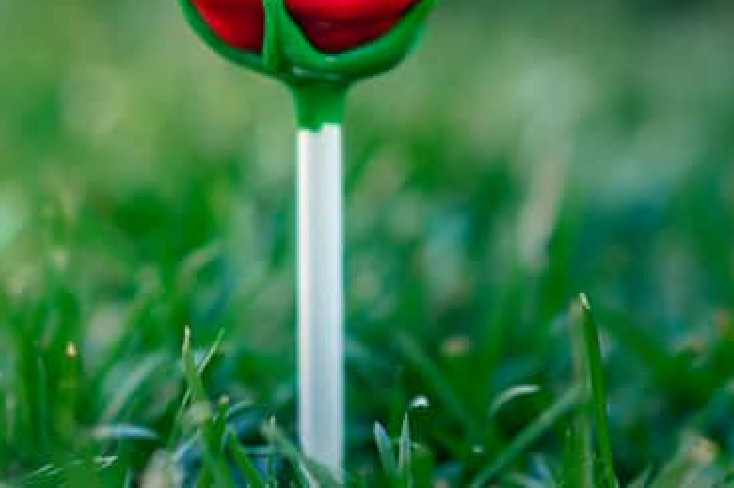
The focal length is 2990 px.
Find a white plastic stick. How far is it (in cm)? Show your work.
Position in the image: (320, 295)
Opposite edges: (320, 128), (320, 463)
Size in pixels = 463 − 128 = 335 px
Real size ≈ 3.9 cm
Depth = focal length × real size ÷ size in pixels = 2990 × 3.9 ÷ 335 = 34.8 cm
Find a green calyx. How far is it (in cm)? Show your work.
Position in the image: (306, 58)
Opposite edges: (194, 30), (409, 52)
Size in pixels = √((409 − 194)² + (52 − 30)²) = 216 px
Real size ≈ 2.4 cm
Depth = focal length × real size ÷ size in pixels = 2990 × 2.4 ÷ 216 = 33.2 cm
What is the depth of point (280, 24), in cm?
33.2
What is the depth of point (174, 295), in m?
0.38
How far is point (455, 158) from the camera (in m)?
0.49
